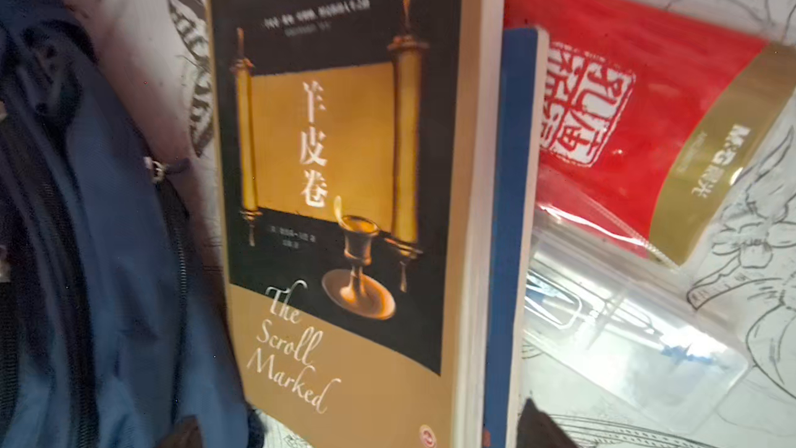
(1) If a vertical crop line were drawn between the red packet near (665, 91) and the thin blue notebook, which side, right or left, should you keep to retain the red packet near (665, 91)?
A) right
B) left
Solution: A)
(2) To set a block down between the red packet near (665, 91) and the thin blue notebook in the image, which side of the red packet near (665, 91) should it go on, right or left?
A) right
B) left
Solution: B)
